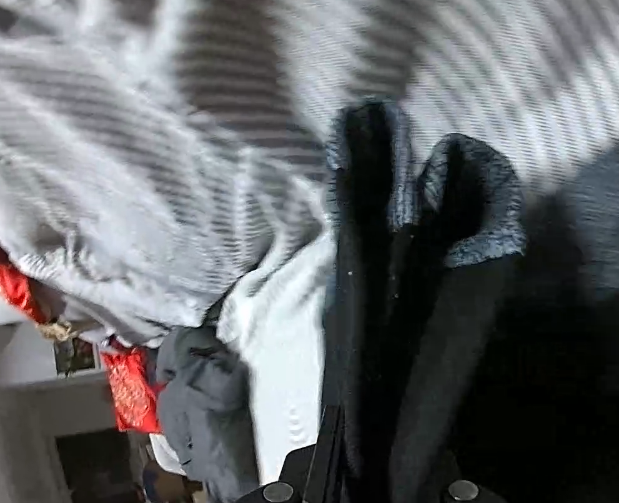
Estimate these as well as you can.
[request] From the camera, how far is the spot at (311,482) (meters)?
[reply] 0.08 m
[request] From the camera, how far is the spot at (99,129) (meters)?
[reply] 0.36 m
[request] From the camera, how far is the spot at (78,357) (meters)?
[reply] 3.23 m
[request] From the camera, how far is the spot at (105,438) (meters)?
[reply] 3.51 m
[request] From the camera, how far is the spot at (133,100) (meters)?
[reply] 0.33 m
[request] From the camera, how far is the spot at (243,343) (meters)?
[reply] 0.66 m
